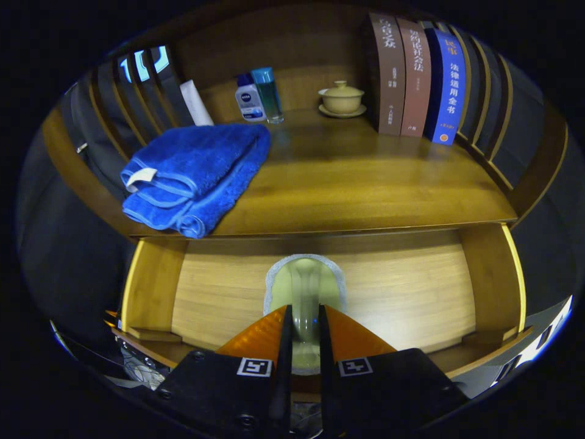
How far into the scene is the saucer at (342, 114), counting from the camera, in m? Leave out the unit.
0.301
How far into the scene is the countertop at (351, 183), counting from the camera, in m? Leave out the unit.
0.210
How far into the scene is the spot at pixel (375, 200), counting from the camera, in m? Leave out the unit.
0.189
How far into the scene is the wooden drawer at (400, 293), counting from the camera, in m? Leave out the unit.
0.230
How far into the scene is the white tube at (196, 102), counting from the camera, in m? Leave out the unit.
0.292
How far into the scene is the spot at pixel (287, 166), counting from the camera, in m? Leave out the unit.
0.248
